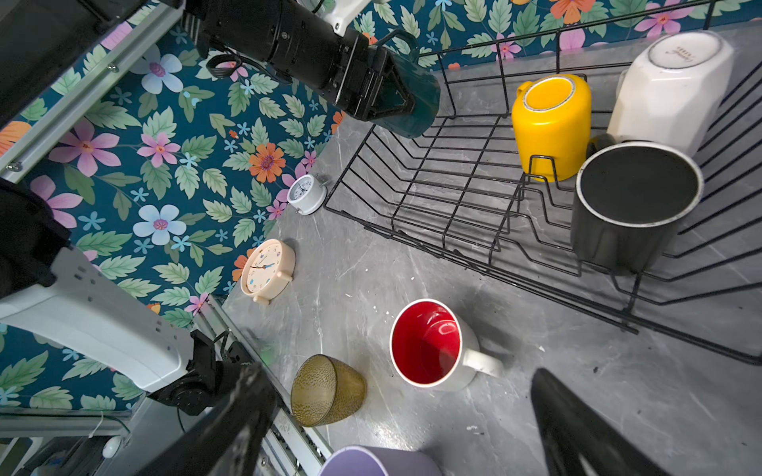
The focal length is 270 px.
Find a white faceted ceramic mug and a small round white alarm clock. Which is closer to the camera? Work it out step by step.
White faceted ceramic mug: pixel (682, 54), depth ≈ 23.1 cm
Small round white alarm clock: pixel (306, 193), depth ≈ 60.6 cm
Compare the depths: 23.1 < 60.6
Closer: white faceted ceramic mug
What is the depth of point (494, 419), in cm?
29.1
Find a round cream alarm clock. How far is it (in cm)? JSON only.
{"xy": [267, 269], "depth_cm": 57.0}
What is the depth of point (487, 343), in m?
0.33
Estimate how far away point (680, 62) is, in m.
0.23
